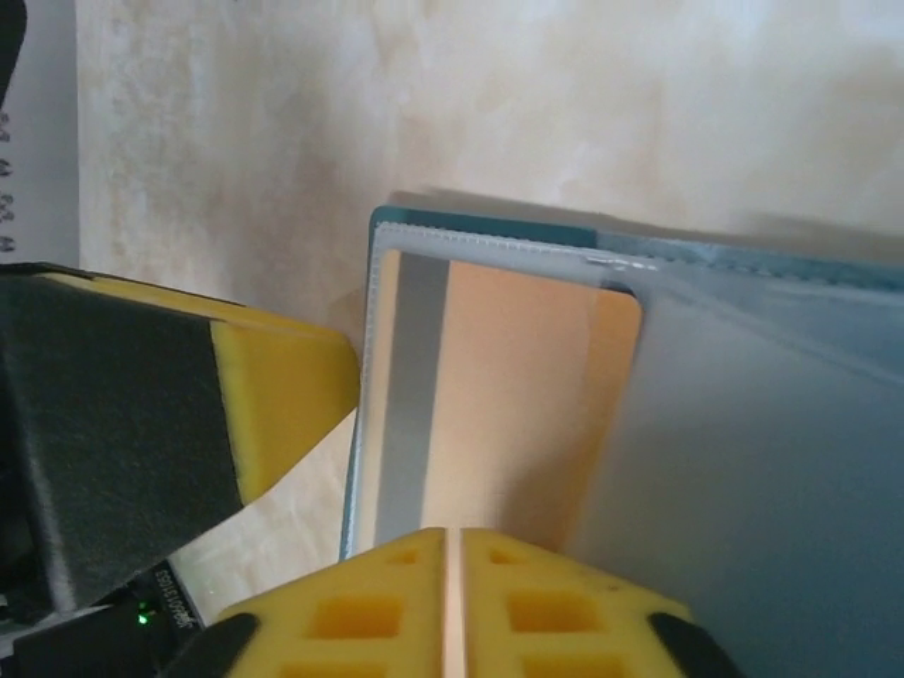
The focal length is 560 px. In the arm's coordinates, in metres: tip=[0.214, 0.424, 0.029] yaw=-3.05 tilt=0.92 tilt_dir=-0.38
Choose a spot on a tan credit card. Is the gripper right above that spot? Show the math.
Tan credit card: at (521, 410)
Going straight down, the gripper lands at: (506, 534)
Gap right in the picture ≈ 0.003 m
Gap up in the picture ≈ 0.024 m
Picture right, in the arm's axes = (cos(yaw), sin(yaw)) = (cos(-3.05), sin(-3.05)) = (-0.996, -0.091)
Picture up, in the arm's axes = (-sin(yaw), cos(yaw)) = (0.091, -0.996)
Move = gap right * picture right + gap up * picture up = 0.003 * (-0.996, -0.091) + 0.024 * (0.091, -0.996) = (-0.001, -0.024) m
New position = tip + move = (0.214, 0.424) + (-0.001, -0.024) = (0.213, 0.400) m
Distance to move = sqrt((-0.001)^2 + (-0.024)^2) = 0.024 m
Lined up (within 0.02 m)? 0.024 >= 0.02, so no
